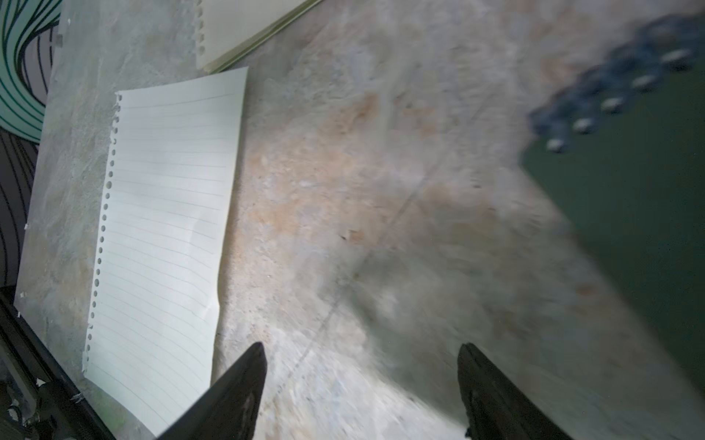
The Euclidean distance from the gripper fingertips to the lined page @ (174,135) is 8 inches.
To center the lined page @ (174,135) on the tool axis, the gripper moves 6 inches left and 2 inches up.
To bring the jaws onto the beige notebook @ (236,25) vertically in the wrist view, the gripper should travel 5 inches up.
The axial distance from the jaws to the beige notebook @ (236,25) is 6 inches.
